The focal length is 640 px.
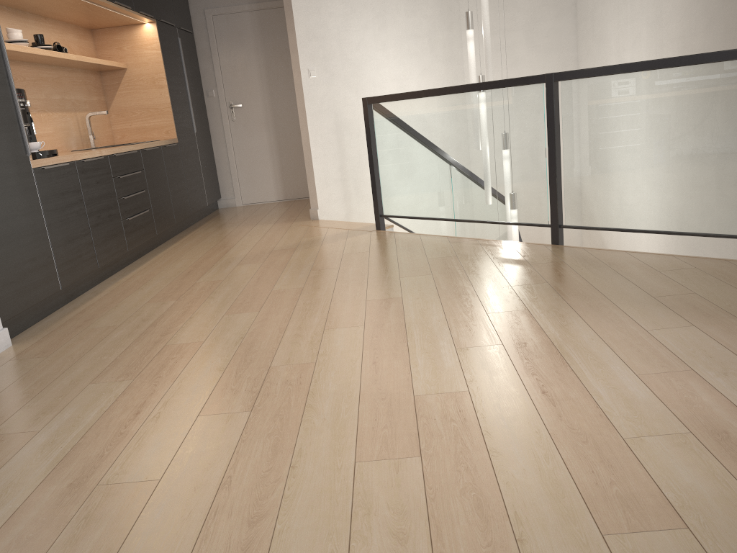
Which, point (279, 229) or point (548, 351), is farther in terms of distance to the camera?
point (279, 229)

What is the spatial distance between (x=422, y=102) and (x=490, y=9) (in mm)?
3072

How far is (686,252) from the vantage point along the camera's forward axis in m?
4.80

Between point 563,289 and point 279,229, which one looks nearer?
point 563,289

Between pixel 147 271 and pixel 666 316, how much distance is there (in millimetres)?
3329

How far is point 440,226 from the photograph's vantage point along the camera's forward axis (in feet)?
18.0

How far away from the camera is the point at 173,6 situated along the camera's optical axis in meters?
6.27

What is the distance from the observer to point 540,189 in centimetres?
389

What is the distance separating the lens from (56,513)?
1655mm

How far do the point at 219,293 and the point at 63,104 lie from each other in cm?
261

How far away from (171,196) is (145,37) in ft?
4.81

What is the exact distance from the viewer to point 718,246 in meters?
4.31

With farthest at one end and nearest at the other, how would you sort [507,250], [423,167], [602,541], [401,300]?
[423,167] → [507,250] → [401,300] → [602,541]

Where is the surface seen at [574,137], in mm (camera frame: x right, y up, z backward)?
(1177, 791, -3644)

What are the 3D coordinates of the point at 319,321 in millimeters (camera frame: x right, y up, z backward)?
(-224, -208, -2947)

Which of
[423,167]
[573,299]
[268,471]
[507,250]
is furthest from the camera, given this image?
[423,167]

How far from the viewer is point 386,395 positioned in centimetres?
211

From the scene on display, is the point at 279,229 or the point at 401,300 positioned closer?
the point at 401,300

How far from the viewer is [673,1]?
15.1 ft

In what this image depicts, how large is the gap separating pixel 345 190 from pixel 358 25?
150 cm

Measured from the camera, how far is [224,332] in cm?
295

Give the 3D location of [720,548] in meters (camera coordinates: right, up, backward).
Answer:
(0.70, -0.54, -1.27)

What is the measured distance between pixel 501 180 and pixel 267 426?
103 inches
